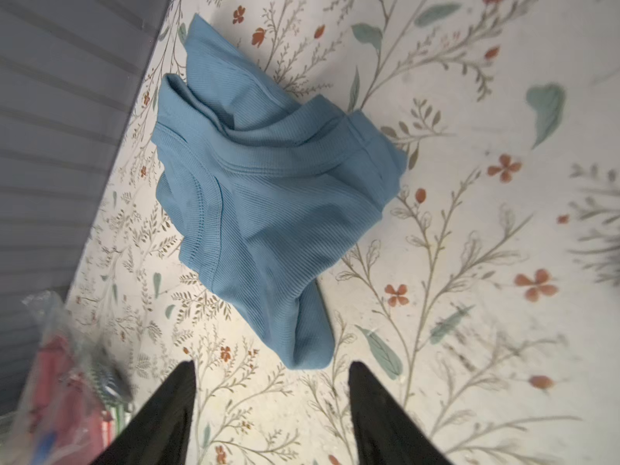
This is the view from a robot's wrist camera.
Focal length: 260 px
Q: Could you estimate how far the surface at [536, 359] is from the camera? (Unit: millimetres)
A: Maybe 144 mm.
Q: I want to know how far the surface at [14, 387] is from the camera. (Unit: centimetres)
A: 55.2 cm from the camera.
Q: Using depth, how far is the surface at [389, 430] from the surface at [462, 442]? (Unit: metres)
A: They're about 0.129 m apart.
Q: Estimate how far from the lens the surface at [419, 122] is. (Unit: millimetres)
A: It's about 169 mm away.
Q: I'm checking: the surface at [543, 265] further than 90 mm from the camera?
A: Yes
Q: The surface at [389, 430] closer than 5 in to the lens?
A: Yes
